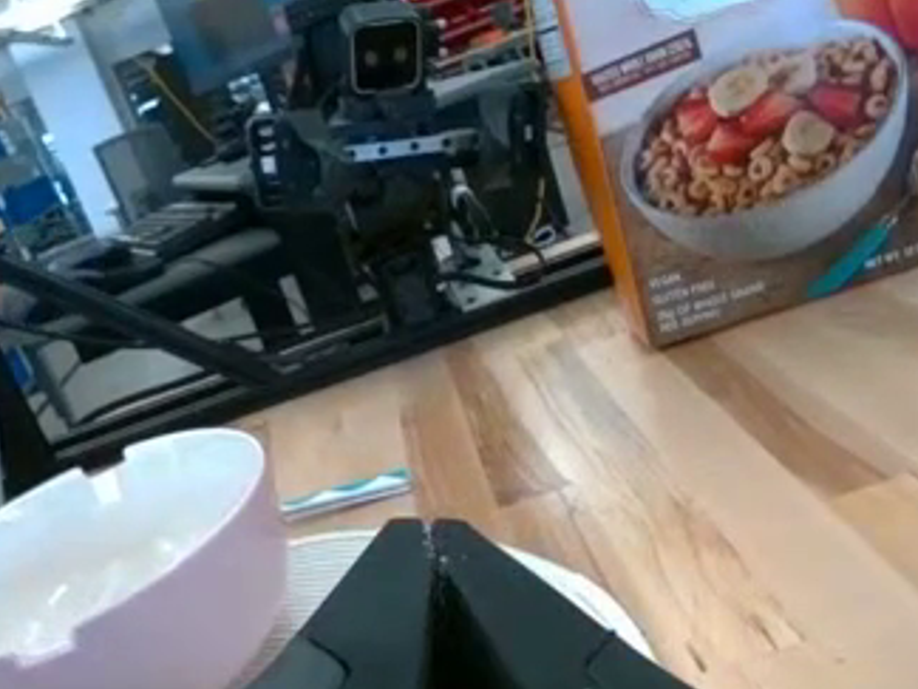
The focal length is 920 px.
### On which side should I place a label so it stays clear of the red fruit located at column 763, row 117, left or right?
Left

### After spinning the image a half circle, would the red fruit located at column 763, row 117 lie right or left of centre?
Left

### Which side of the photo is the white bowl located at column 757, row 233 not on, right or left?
Left

